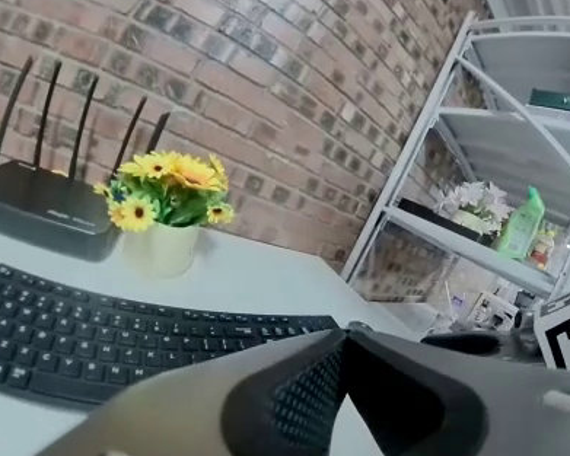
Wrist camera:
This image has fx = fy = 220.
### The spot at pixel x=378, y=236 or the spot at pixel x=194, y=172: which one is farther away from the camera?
spot at pixel x=378, y=236

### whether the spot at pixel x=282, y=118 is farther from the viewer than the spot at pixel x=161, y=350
yes

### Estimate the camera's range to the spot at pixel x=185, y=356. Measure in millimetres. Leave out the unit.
190

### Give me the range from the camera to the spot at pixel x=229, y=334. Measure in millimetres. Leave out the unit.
239

